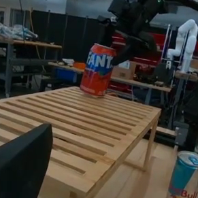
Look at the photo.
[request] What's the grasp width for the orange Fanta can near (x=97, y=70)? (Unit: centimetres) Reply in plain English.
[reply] To fit around the orange Fanta can near (x=97, y=70), the fingers should spread 6.4 centimetres.
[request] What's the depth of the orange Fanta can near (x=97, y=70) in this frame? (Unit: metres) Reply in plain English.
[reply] Relative to the camera, the orange Fanta can near (x=97, y=70) sits at a depth of 0.520 metres.
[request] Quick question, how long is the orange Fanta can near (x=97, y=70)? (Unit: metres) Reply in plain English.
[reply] Measured along its longest side, the orange Fanta can near (x=97, y=70) is about 0.120 metres.
